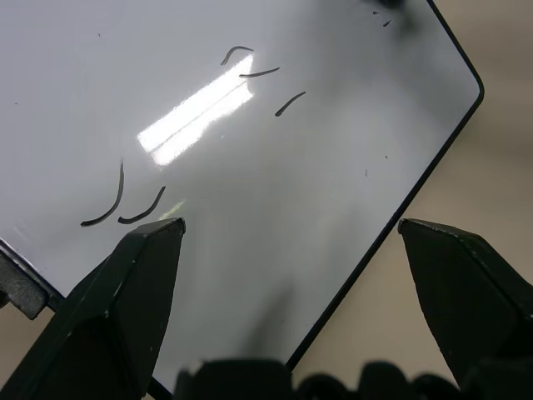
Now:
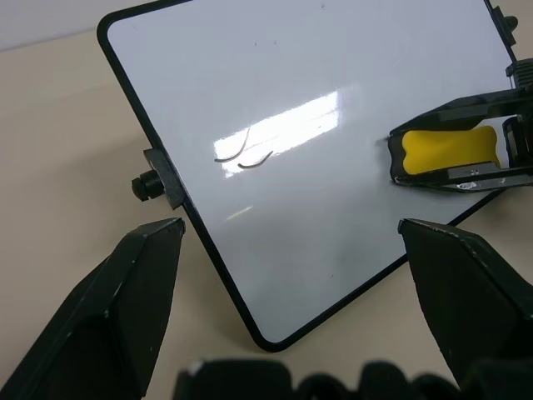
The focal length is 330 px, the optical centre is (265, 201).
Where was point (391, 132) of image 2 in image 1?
moved
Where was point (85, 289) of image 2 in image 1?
on the gripper
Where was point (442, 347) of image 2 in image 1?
on the gripper
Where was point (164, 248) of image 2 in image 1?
on the gripper
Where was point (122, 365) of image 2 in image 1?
on the gripper
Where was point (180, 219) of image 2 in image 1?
on the gripper
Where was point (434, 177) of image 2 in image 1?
moved
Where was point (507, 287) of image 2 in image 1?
on the gripper
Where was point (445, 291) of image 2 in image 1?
on the gripper
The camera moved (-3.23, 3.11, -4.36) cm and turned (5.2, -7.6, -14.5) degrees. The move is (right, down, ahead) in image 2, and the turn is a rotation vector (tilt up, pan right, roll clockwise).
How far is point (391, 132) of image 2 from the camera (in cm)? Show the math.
In image 1: it moved, so can't triangulate
Depth ≈ 19.4 cm
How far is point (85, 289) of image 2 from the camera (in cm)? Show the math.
In image 1: it moves with the camera, so can't triangulate
Depth ≈ 6.3 cm
